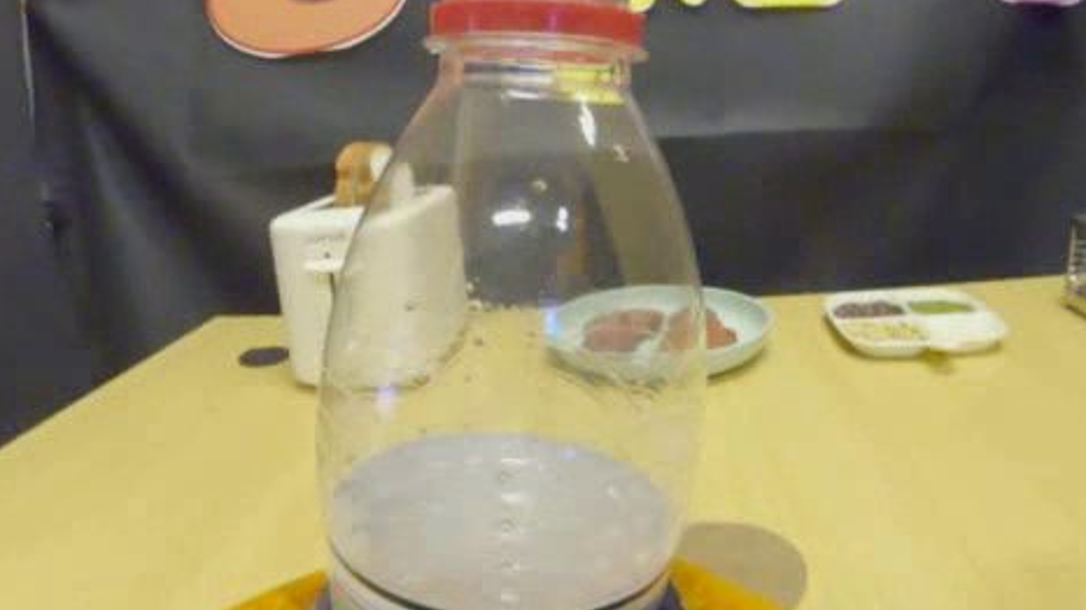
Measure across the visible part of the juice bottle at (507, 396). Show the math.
True size ≈ 5.5 cm
Endpoints: (323, 390), (701, 404)
Apparent size = sqrt((701 - 323)^2 + (404 - 390)^2) = 378 px
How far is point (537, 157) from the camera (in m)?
0.101
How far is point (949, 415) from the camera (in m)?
0.422
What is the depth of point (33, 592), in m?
0.333
